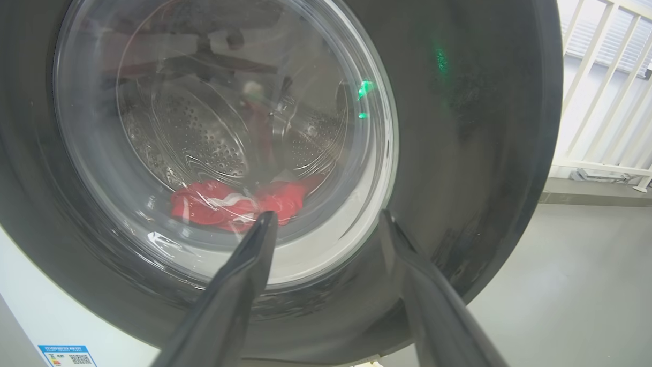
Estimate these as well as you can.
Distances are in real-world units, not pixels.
direct distance the spot at pixel (614,83)–the spot at pixel (52,326): 192 centimetres
the spot at pixel (82,90)–the spot at pixel (107,170) distance: 8 centimetres
nearer of the spot at pixel (614,83) and the spot at pixel (82,90): the spot at pixel (82,90)
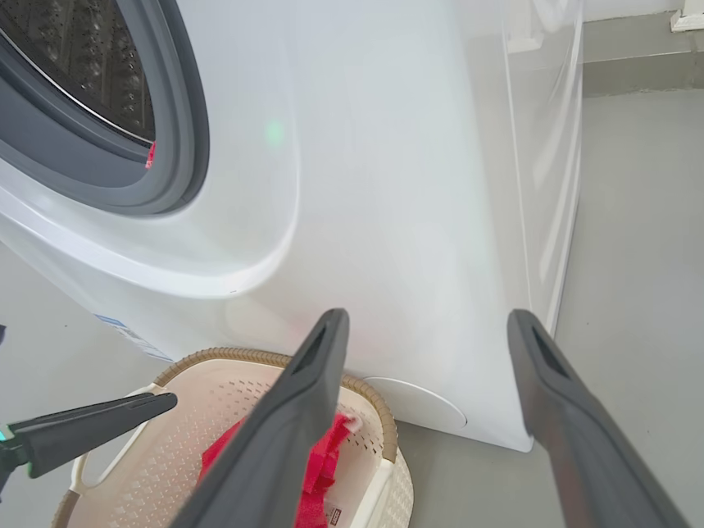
direct distance the perforated drum at pixel (64,34)–the basket at pixel (161,461): 45 centimetres
the spot at pixel (426,379)–the spot at pixel (179,407) distance: 28 centimetres
nearer of the basket at pixel (161,461) and the spot at pixel (426,379): the spot at pixel (426,379)
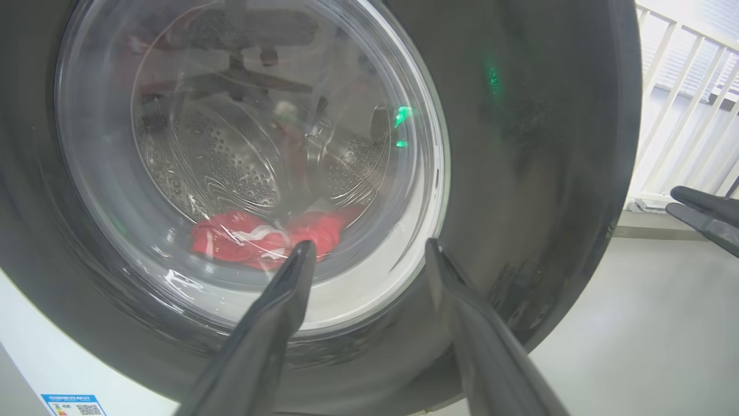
direct distance the spot at pixel (657,256)–the red clothes at pixel (260,240): 136 centimetres
the spot at pixel (60,179)–the spot at pixel (126,32) distance: 13 centimetres
nearer of the red clothes at pixel (260,240) and the spot at pixel (126,32): the spot at pixel (126,32)
